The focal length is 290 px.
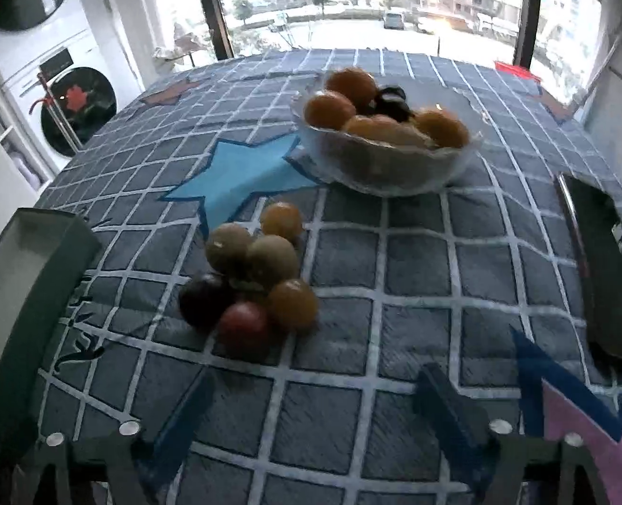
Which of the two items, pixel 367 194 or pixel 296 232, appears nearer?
pixel 296 232

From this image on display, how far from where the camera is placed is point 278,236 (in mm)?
140

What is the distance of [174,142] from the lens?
0.269 metres

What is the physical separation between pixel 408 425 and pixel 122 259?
0.202m

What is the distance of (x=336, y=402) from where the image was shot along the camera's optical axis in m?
0.109

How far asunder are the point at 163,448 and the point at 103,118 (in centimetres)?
168.9

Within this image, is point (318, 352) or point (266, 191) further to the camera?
point (266, 191)

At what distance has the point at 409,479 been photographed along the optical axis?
0.278ft

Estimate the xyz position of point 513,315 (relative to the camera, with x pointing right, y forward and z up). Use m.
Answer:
(0.098, 0.115, -0.027)

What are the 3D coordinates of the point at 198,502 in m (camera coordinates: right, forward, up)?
(-0.050, 0.085, -0.106)

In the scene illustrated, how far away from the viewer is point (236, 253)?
13.8 cm

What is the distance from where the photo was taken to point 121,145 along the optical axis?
12.00 inches

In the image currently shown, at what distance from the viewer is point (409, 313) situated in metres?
0.129

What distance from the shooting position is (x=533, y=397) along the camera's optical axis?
0.302ft

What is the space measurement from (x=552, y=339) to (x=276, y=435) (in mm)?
139

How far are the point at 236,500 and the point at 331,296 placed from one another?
0.347 ft

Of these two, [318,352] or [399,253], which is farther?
[399,253]

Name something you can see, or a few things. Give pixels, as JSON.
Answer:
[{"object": "glass bowl", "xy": [387, 165]}]
